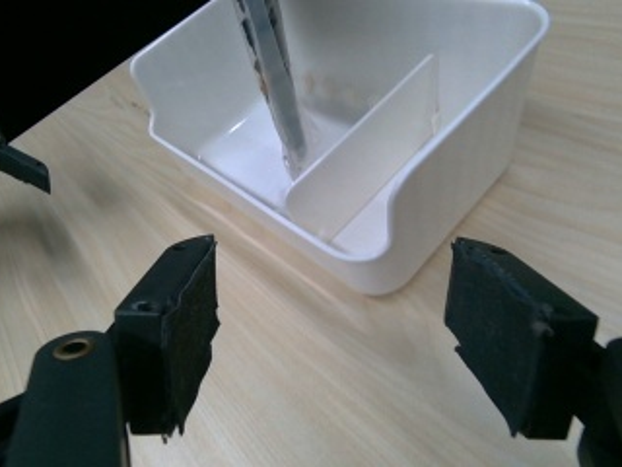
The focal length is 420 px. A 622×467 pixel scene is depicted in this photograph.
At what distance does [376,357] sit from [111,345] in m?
0.167

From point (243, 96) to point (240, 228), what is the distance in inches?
5.16

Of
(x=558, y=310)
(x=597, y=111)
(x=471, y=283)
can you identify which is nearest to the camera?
(x=558, y=310)

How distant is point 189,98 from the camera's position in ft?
1.061

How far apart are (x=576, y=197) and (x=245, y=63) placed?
0.258m

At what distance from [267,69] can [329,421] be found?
169 mm

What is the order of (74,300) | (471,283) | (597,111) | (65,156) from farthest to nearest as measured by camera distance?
(65,156) > (74,300) > (597,111) > (471,283)

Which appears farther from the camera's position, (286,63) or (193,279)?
(286,63)

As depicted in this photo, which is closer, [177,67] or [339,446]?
[339,446]

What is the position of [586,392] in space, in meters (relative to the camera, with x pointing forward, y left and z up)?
(0.070, -0.044, -0.026)

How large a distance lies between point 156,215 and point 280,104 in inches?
6.45

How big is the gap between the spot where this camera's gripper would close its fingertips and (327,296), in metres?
0.132

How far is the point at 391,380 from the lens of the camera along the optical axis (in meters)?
0.204

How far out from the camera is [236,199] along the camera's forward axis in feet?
0.892

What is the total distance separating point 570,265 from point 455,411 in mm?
93

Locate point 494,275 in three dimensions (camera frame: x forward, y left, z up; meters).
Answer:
(0.083, -0.035, -0.008)

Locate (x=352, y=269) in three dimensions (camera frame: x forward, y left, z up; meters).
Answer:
(0.202, -0.020, -0.017)

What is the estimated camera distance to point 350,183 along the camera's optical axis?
245 millimetres

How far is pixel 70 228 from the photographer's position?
0.350 m

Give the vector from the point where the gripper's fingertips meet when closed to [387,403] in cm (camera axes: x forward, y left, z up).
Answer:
(8.5, -3.2, -7.3)

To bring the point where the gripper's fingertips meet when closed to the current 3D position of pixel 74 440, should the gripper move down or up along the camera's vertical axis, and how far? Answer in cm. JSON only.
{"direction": "down", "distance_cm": 1.8}

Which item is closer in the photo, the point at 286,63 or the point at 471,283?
the point at 471,283

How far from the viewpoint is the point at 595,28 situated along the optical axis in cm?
31.7

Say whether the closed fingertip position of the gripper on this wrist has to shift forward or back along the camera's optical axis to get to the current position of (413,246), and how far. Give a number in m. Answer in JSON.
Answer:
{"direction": "forward", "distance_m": 0.090}

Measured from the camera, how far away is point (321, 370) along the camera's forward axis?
0.216 m

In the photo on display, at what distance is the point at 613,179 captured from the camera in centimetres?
23.7

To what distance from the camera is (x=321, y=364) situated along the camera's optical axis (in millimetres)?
218
